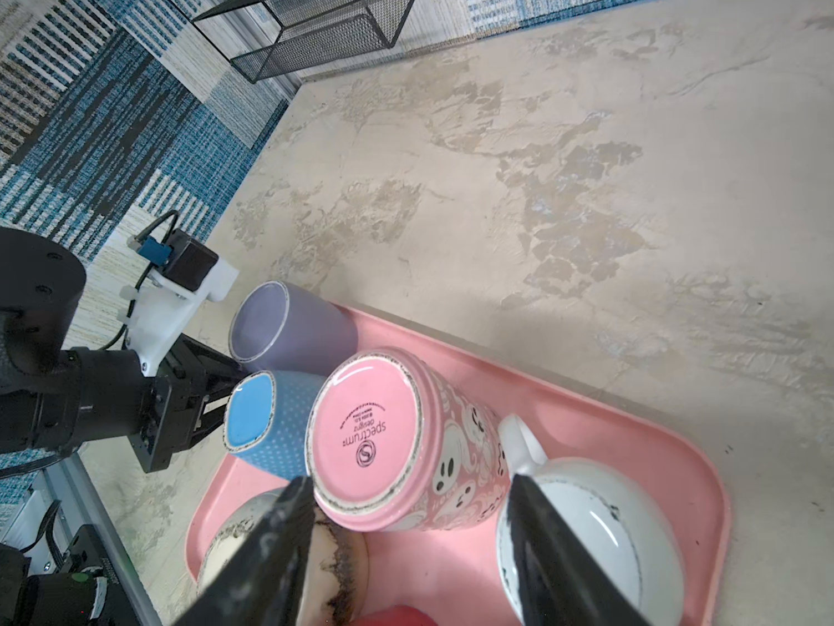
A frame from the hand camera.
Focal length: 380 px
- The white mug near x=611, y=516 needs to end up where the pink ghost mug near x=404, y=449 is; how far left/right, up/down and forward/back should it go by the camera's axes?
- Left: 8 centimetres, up: 1 centimetre and forward: 4 centimetres
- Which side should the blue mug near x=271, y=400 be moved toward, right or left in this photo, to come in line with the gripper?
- Right
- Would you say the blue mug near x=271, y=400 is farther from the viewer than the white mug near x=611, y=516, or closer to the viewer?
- Farther
